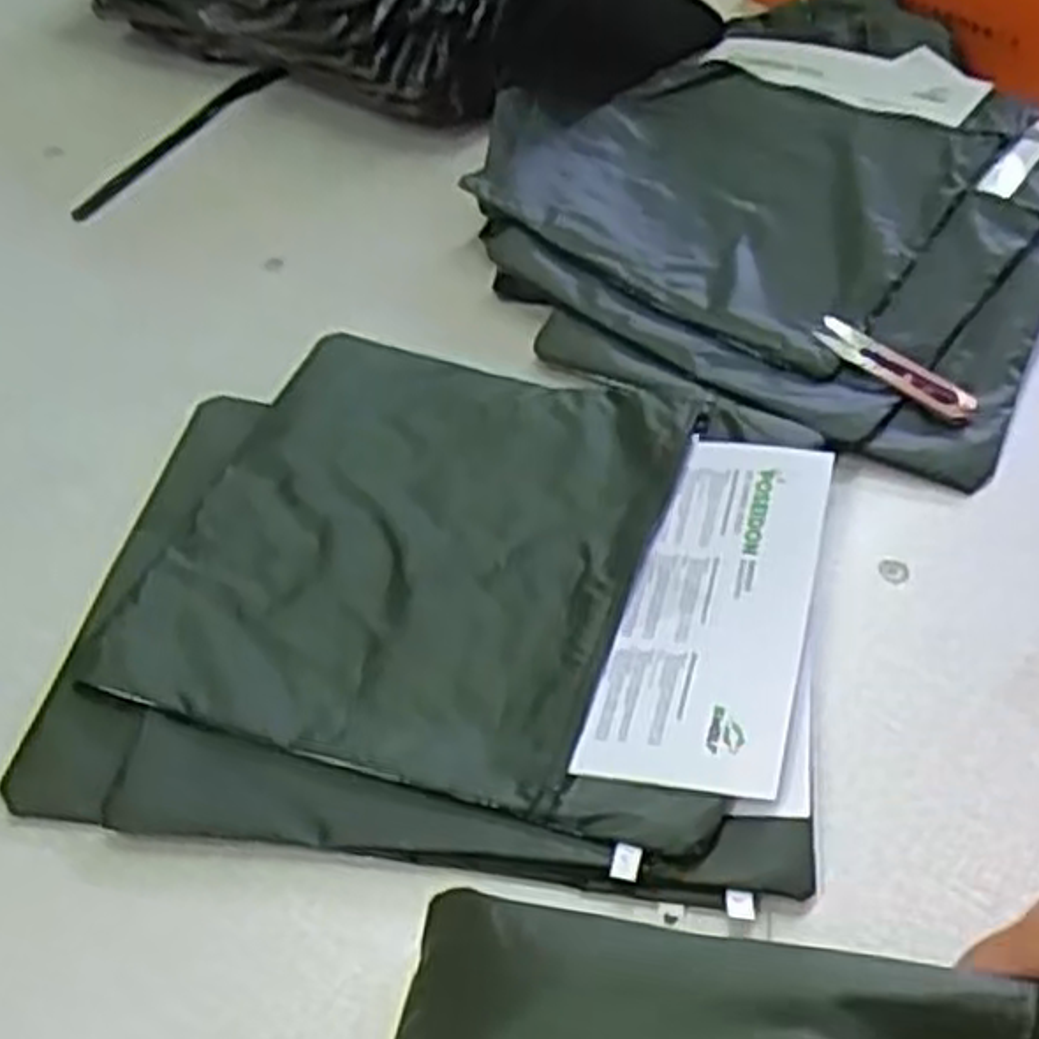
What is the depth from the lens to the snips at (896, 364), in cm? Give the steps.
Edges: (820, 327), (972, 417)
Actual size across the view ≈ 9.8 cm
Apparent size = √((972 − 820)² + (417 − 327)²) = 177 px
Focal length ≈ 1200 px
Distance from the camera = focal length × actual size / apparent size = 1200 × 9.8 / 177 = 66.4 cm
